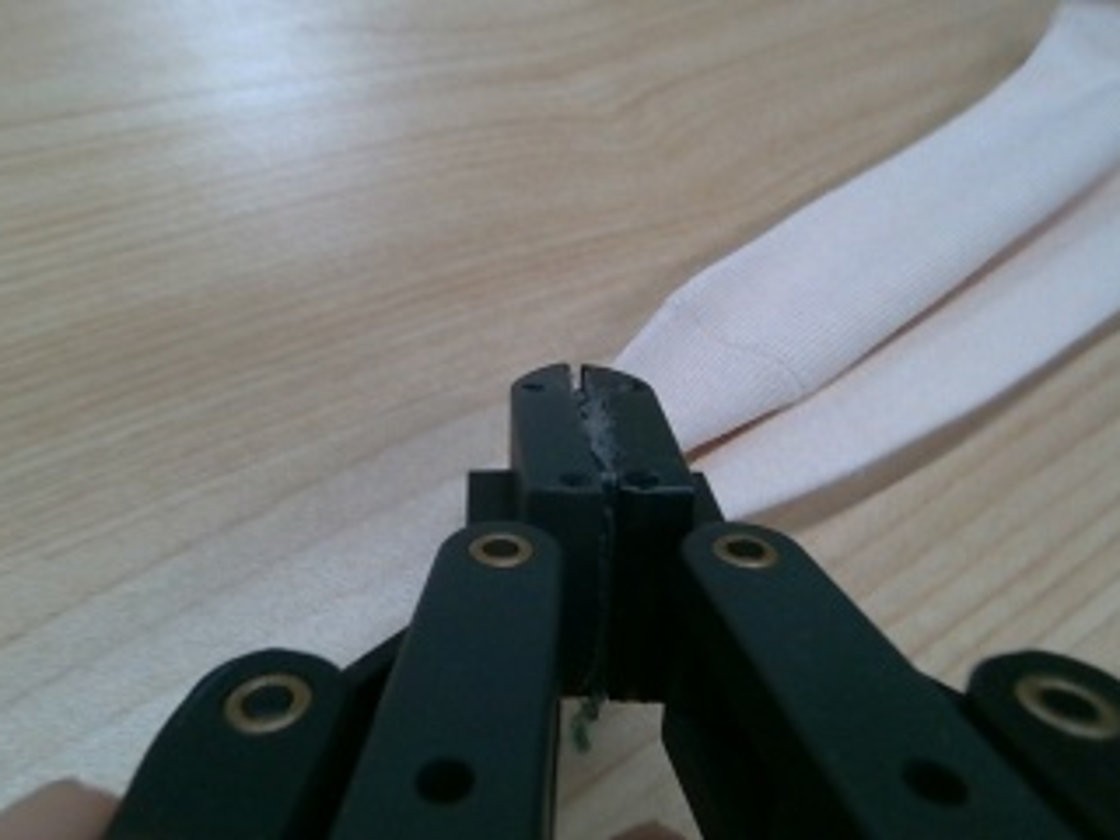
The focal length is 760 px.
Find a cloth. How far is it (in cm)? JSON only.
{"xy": [880, 316], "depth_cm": 14.1}
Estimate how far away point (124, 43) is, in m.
0.150
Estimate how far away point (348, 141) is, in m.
0.145
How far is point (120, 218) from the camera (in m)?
0.128
